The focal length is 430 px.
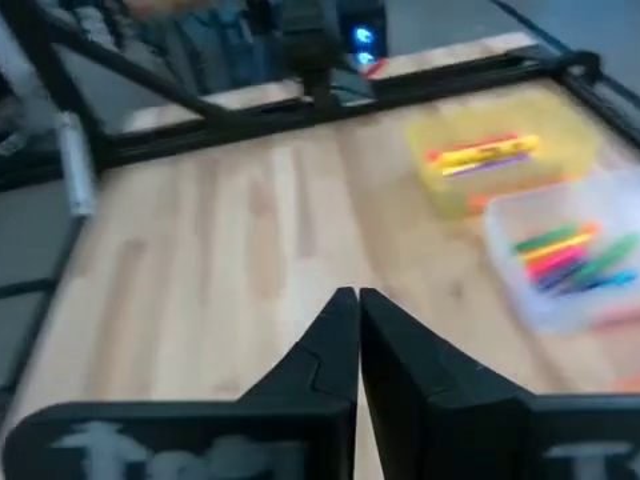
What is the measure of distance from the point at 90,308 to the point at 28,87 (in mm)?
3122

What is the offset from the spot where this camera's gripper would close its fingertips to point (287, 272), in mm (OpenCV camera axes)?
(-48, 18, 376)

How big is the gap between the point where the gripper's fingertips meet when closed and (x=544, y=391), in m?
0.312

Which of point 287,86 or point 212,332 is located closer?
point 212,332

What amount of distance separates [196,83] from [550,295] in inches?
67.75

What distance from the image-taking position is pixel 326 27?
598 mm

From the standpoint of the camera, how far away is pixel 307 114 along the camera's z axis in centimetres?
69.1

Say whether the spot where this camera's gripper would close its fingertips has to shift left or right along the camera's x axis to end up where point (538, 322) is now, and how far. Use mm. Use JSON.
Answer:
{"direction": "right", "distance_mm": 179}

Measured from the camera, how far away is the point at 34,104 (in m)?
2.943

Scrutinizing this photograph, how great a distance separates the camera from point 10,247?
1977 millimetres

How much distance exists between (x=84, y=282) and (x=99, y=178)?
0.772 feet

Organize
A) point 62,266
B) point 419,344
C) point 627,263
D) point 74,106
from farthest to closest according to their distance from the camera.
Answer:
point 74,106, point 62,266, point 627,263, point 419,344

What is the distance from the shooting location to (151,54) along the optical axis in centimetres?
177.2

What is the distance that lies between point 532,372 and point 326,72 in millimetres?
499

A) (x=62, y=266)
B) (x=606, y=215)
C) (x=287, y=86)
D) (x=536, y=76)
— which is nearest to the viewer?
(x=606, y=215)

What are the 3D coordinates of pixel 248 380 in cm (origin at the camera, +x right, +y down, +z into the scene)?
(-6.5, 12.8, 39.9)

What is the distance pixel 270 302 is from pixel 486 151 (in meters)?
0.316

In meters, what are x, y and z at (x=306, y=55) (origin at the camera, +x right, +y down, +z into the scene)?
(-0.020, -0.261, 0.614)

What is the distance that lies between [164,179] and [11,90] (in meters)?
2.845

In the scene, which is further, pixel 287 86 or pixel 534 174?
pixel 287 86

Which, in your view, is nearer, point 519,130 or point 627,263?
point 627,263

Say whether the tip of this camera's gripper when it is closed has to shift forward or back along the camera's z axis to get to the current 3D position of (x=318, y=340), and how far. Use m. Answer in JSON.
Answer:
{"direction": "back", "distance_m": 0.031}

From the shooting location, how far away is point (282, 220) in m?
0.548

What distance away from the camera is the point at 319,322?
0.087 m

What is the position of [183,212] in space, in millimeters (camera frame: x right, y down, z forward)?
(-185, -37, 592)

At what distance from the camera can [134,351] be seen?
17.45 inches

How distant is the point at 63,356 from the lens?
0.452 metres
